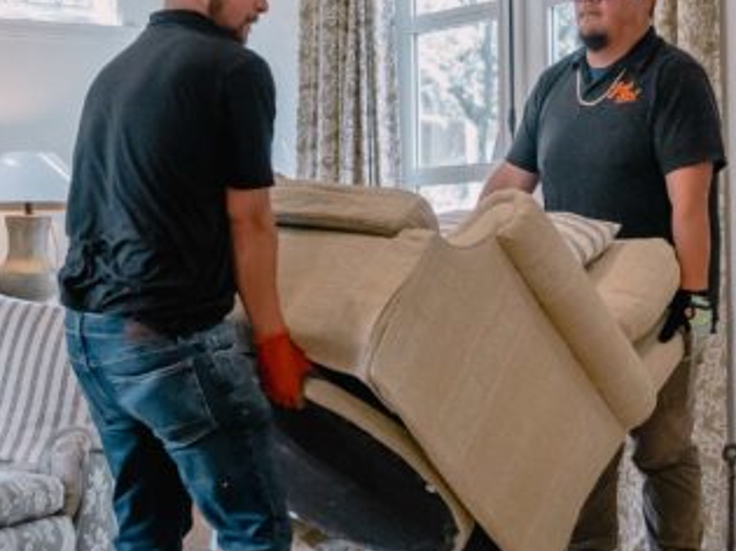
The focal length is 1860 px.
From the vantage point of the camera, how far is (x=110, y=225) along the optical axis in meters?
3.31

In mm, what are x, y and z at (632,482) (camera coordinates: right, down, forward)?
(767, 602, 5396)

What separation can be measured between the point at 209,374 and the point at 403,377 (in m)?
0.34

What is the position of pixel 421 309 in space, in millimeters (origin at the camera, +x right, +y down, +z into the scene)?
(94, 59, 3262)

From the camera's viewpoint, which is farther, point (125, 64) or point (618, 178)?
point (618, 178)

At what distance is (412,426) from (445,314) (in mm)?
207

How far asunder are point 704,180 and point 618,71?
37 cm

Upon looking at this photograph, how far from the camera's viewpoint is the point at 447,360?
10.9ft

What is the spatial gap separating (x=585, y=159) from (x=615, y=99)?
0.16 meters

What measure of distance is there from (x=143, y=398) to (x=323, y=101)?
3609 millimetres

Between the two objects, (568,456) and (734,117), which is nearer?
(568,456)

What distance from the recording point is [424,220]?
3364 mm

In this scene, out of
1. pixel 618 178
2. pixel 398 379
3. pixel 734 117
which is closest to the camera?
pixel 398 379

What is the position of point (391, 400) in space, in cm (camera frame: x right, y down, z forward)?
(4, 22, 323)

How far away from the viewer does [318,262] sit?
3390 millimetres

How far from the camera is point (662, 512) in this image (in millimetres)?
4310

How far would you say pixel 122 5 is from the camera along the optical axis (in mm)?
8224

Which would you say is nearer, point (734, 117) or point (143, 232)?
point (143, 232)

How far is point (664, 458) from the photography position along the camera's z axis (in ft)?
13.9

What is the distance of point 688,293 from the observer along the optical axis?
13.3ft

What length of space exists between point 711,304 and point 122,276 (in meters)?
1.49

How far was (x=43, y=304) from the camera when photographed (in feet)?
16.9

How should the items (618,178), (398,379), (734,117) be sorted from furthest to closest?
1. (734,117)
2. (618,178)
3. (398,379)
